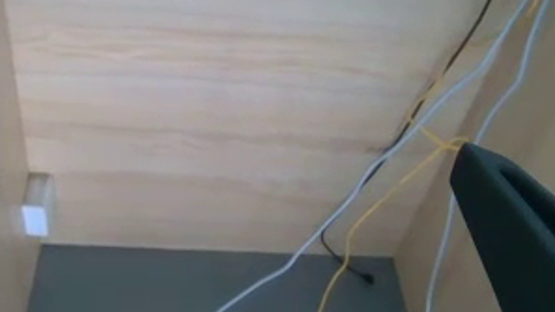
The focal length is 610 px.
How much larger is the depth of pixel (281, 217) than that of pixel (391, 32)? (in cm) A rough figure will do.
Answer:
23 cm
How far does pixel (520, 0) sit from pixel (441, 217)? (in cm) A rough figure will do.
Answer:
36 cm
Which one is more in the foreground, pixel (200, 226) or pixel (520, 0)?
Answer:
pixel (520, 0)
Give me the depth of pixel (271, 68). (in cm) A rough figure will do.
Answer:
91 cm
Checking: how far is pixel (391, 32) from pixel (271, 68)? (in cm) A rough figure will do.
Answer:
17 cm
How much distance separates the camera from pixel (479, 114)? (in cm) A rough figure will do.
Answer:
98 cm
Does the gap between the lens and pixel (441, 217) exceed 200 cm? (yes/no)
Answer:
no
